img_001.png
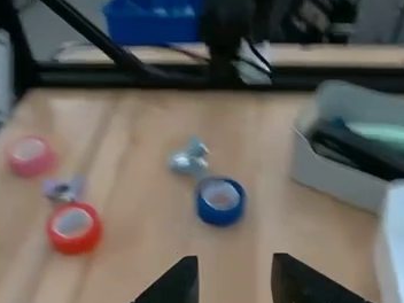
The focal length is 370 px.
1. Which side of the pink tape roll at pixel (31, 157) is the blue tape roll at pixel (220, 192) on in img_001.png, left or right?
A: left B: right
B
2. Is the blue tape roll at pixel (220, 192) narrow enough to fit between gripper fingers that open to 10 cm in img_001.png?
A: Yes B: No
A
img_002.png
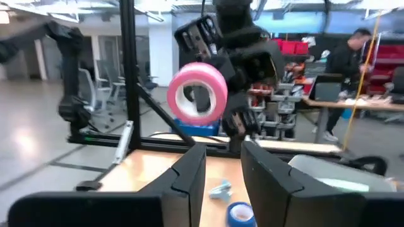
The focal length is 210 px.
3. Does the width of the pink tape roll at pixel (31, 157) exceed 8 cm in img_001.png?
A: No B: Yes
A
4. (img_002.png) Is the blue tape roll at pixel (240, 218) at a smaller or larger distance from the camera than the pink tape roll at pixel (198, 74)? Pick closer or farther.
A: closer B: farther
B
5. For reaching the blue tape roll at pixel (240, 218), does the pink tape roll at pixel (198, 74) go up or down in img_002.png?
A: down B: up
A
